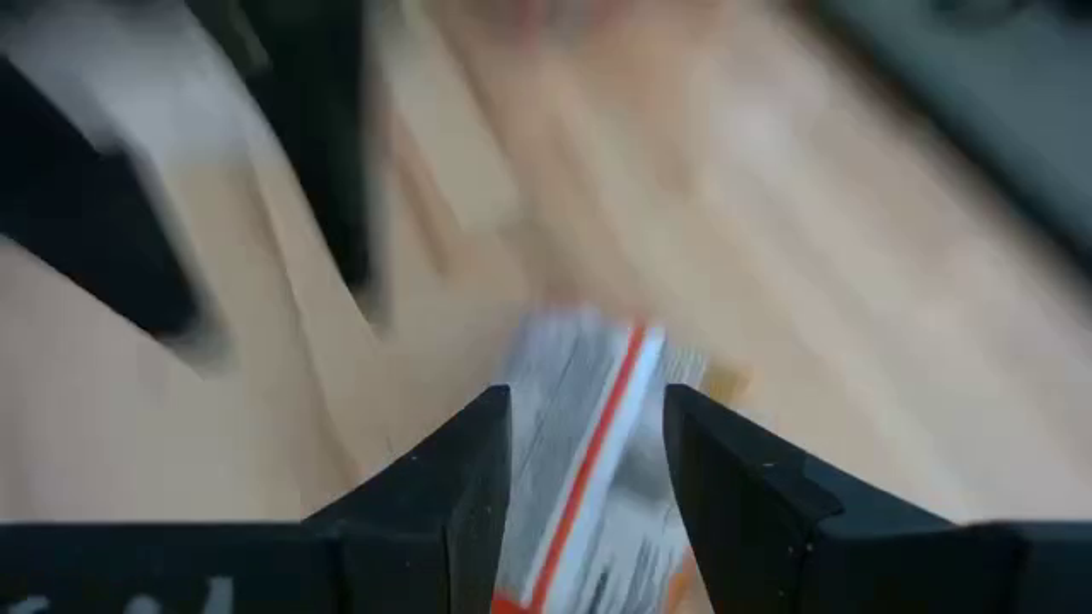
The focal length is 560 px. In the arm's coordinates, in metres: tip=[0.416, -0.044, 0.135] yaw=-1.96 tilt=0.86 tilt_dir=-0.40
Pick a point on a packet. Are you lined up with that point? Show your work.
Packet: pixel (580, 446)
Where the gripper would land if it went straight down: (565, 505)
Error right in the image ≈ 0.006 m
Error up in the image ≈ 0.022 m
Image right, in the arm's axes = (cos(yaw), sin(yaw)) = (cos(-1.96), sin(-1.96)) = (-0.379, -0.925)
Image up, in the arm's axes = (-sin(yaw), cos(yaw)) = (0.925, -0.379)
Move = error right × image right + error up × image up = 0.006 × (-0.379, -0.925) + 0.022 × (0.925, -0.379) = (0.018, -0.014) m
Target = tip + move = (0.416, -0.044) + (0.018, -0.014) = (0.434, -0.058) m
Distance to move = √(0.018² + (-0.014)²) = 0.023 m
Lined up (within 0.02 m)? 0.023 ≥ 0.02, so no
